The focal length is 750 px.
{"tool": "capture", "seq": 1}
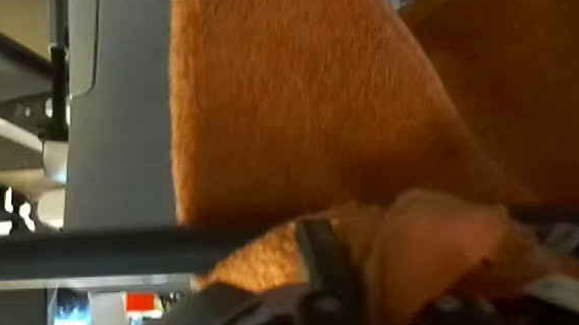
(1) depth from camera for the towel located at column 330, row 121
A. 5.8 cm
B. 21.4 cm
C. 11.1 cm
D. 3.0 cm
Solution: B
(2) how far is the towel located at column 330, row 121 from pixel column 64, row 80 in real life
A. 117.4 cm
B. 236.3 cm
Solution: A
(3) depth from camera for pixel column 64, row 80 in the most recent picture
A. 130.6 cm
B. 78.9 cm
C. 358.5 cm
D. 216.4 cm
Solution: A
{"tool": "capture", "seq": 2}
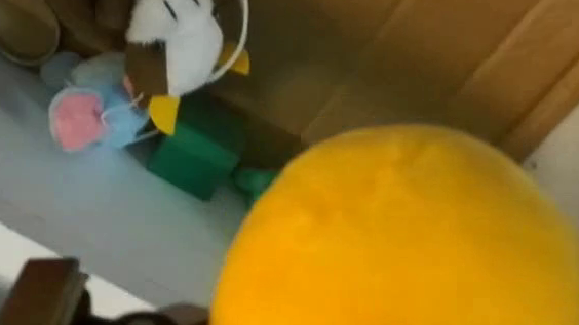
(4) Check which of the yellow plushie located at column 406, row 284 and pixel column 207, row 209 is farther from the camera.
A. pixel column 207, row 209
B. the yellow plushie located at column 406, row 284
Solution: A
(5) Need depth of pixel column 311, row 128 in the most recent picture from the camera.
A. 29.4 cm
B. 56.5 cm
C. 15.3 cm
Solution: A
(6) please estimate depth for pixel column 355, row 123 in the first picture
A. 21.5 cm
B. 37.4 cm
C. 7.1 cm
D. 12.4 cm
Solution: A
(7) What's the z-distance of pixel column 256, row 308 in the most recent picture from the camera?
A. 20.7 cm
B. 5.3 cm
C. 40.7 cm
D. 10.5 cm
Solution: D
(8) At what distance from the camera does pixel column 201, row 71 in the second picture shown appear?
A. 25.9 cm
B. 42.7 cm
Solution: A
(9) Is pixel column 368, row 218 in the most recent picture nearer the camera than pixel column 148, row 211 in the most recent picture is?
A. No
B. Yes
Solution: B
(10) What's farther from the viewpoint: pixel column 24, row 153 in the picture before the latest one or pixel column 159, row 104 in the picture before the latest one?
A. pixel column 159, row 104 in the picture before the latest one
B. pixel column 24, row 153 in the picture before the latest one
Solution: B
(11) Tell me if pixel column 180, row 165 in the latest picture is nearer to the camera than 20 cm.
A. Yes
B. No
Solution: B
